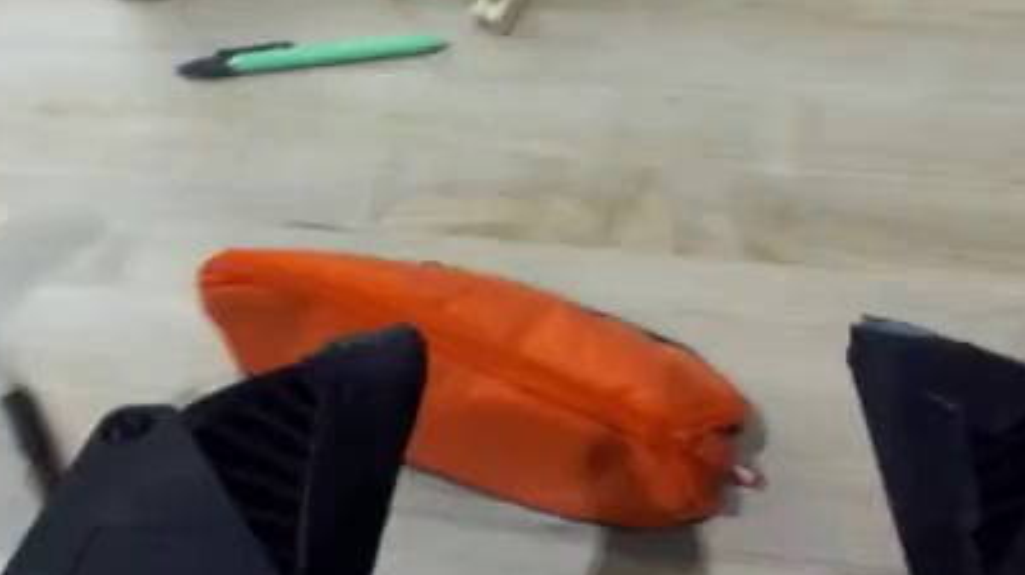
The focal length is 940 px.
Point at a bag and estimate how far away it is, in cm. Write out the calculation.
Pixel: (466, 384)
Endpoints: (198, 286), (737, 465)
Size in pixels = sqrt((737 - 198)**2 + (465 - 286)**2) = 568 px
Physical size ~ 22.2 cm
Depth = focal length * physical size / size in pixels = 940 * 22.2 / 568 = 36.7 cm
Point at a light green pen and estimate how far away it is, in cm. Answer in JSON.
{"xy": [315, 60], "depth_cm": 49.9}
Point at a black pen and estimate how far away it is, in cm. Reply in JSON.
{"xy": [31, 433], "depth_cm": 44.1}
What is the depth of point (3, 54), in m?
0.53
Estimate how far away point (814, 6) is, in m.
0.48
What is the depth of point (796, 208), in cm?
44.5
